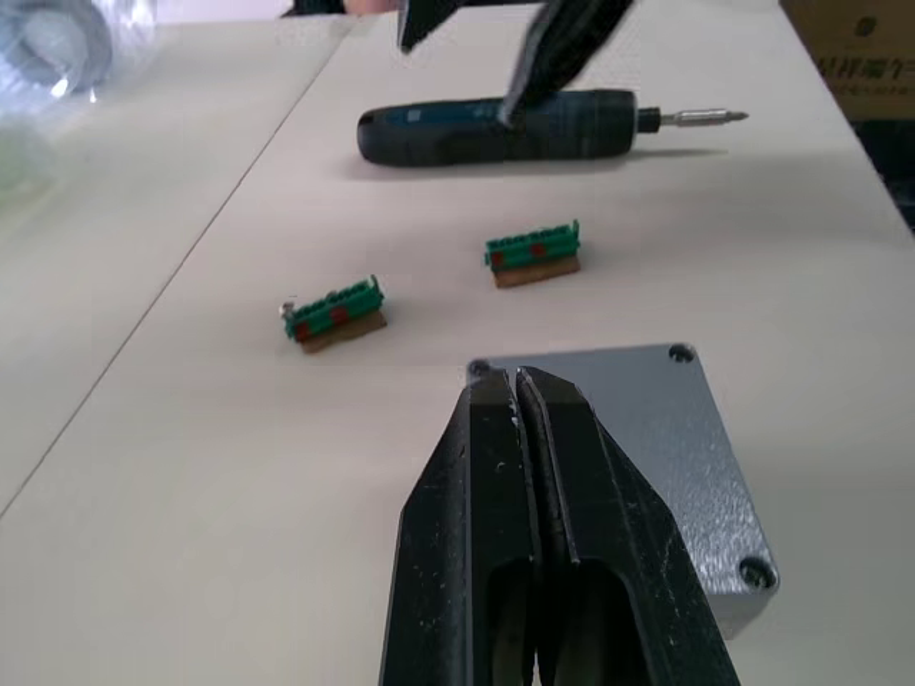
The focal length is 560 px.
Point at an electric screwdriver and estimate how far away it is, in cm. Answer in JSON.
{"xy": [579, 125], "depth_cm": 33.0}
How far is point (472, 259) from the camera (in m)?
0.301
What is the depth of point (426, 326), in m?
0.273
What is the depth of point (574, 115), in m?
0.329
